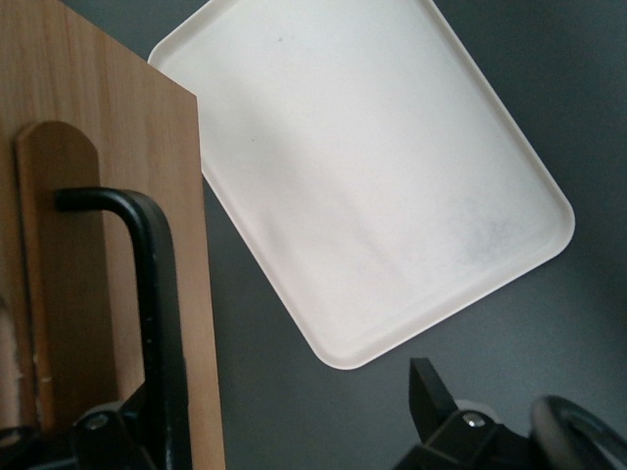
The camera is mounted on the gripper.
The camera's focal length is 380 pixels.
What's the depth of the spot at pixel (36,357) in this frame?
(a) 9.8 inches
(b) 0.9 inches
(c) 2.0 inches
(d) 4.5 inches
d
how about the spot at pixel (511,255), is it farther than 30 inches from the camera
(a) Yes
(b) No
b
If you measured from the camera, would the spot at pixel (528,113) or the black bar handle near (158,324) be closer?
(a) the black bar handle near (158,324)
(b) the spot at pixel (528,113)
a
